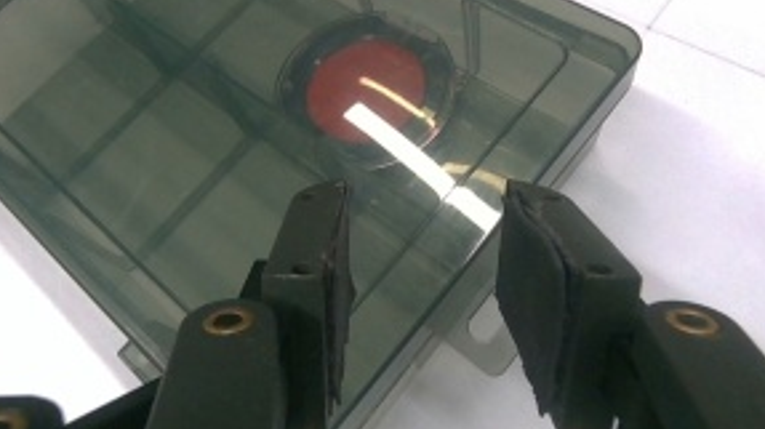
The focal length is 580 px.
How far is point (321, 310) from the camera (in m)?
0.076
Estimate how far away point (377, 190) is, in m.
0.185
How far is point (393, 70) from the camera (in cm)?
19.4
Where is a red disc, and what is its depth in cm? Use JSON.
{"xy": [371, 75], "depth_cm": 19.4}
